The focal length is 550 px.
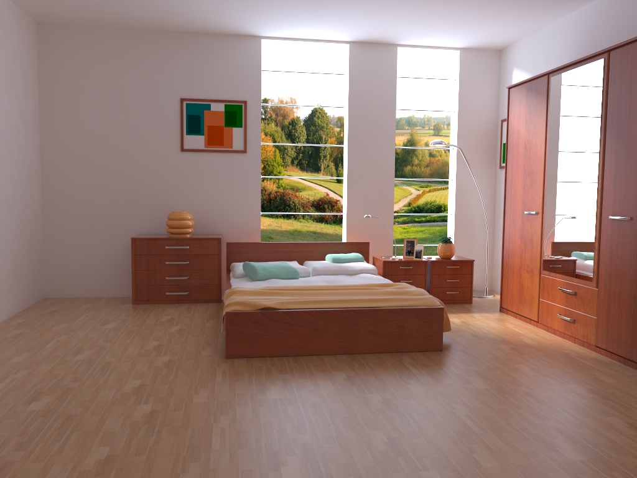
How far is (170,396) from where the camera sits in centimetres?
279

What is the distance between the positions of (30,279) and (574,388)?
176 inches

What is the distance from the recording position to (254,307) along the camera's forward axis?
3.51 metres

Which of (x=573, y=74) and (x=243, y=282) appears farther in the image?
(x=243, y=282)

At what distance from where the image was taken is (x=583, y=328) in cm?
382

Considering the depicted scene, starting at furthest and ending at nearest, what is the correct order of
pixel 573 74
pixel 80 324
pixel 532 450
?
pixel 80 324 > pixel 573 74 > pixel 532 450

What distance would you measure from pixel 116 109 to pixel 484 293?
4.15 meters

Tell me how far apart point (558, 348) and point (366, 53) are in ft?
11.3

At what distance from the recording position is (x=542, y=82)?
429 centimetres

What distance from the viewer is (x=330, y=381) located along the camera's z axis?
3048 millimetres

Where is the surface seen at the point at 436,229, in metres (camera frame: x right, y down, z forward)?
(1.67, -0.13, 7.81)

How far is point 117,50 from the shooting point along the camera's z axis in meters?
5.27

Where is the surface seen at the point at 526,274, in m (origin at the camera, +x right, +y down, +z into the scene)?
(1.71, 0.29, 4.53)

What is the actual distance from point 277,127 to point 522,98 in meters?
3.82

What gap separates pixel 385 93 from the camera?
5728 mm

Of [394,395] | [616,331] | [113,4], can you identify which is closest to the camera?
[394,395]

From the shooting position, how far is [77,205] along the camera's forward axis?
532cm

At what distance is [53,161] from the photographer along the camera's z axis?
17.3 ft

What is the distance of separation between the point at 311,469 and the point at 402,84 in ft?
21.4

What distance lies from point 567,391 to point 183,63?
4.40 meters

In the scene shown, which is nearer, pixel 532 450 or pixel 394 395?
pixel 532 450

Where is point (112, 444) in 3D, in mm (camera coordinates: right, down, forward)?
(-837, 837, 2246)
